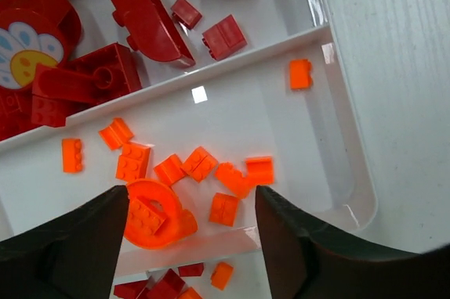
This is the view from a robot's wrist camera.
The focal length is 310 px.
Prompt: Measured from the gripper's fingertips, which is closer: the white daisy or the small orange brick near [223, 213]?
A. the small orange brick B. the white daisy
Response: A. the small orange brick

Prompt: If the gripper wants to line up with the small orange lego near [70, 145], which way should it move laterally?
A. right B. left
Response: B. left

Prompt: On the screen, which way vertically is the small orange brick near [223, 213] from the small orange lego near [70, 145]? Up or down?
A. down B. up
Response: A. down

